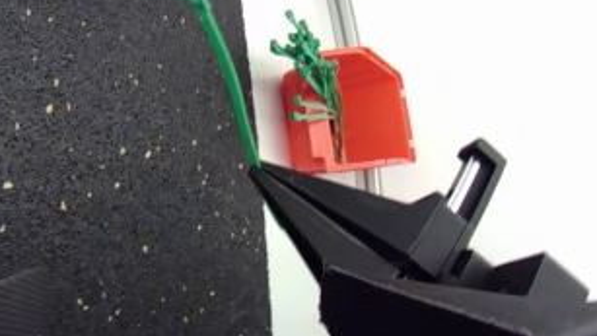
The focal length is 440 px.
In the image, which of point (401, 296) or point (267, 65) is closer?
point (401, 296)

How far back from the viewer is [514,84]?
2.326ft

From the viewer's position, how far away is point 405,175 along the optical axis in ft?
2.616

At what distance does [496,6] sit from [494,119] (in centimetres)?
20.5

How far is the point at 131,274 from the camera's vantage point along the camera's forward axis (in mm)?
290

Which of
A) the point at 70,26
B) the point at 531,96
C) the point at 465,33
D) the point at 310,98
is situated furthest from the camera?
the point at 465,33

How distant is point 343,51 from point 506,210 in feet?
1.395

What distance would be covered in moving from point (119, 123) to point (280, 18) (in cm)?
37.7

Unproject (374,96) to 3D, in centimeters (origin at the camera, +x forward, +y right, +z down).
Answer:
(68.8, 12.3, -11.1)

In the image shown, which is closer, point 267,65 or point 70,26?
point 70,26

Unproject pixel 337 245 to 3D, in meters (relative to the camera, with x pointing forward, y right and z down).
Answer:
(0.173, 0.016, 0.030)

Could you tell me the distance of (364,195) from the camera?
7.12 inches

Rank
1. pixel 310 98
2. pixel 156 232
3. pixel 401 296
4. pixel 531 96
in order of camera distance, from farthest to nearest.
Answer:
pixel 531 96
pixel 310 98
pixel 156 232
pixel 401 296

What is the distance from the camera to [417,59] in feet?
2.594

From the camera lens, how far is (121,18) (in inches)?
12.30

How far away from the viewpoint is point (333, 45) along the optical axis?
812 mm

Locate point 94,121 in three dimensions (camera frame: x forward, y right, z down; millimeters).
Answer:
(277, -138, -32)

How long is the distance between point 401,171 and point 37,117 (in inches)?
26.22

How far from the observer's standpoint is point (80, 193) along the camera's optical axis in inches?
10.20

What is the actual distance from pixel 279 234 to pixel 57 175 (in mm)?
306

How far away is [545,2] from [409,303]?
80.9 cm

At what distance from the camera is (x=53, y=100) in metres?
0.247

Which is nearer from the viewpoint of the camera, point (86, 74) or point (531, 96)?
point (86, 74)
